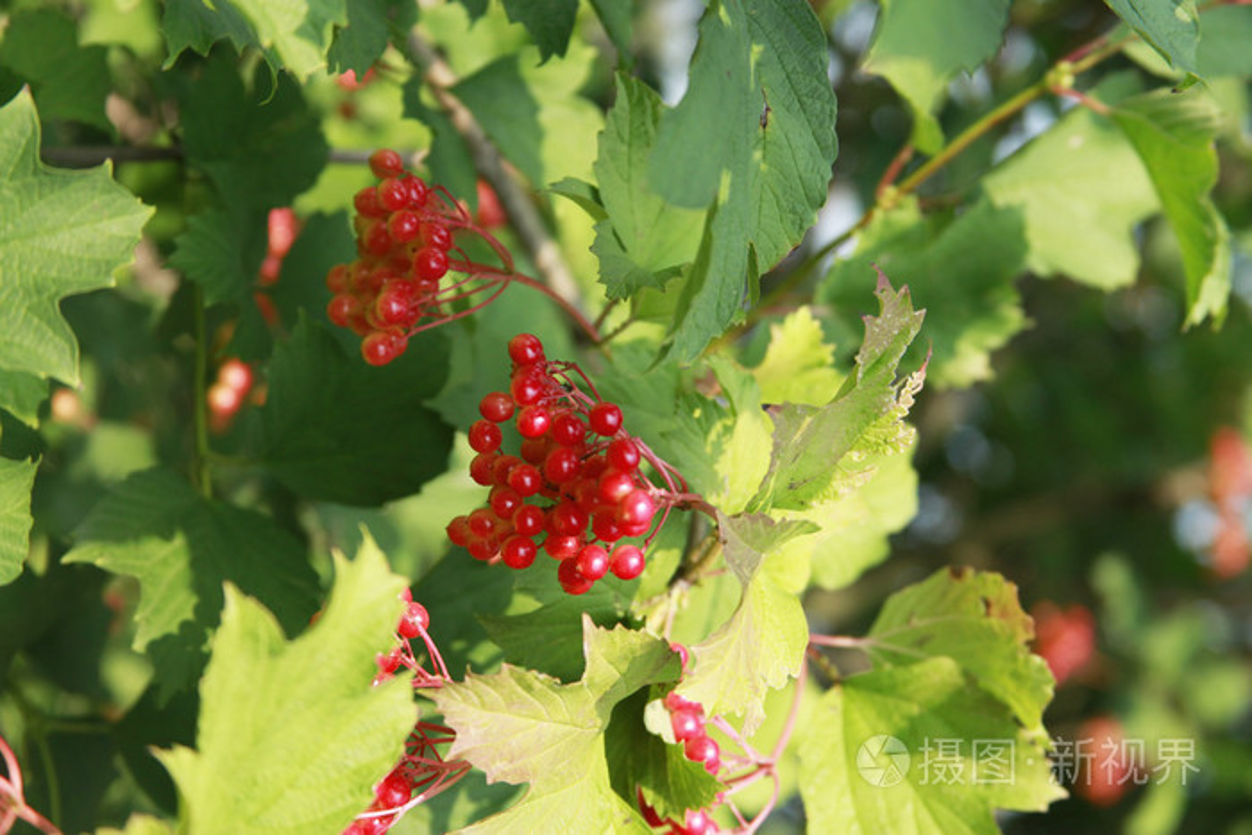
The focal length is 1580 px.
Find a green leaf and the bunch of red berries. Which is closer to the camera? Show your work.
Green leaf: pixel (190, 565), depth ≈ 42.3 cm
Bunch of red berries: pixel (558, 476), depth ≈ 36.8 cm
Compare the depths: 36.8 < 42.3
Answer: bunch of red berries
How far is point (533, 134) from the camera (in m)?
0.507
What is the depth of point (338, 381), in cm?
44.5
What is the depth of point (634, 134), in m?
0.369
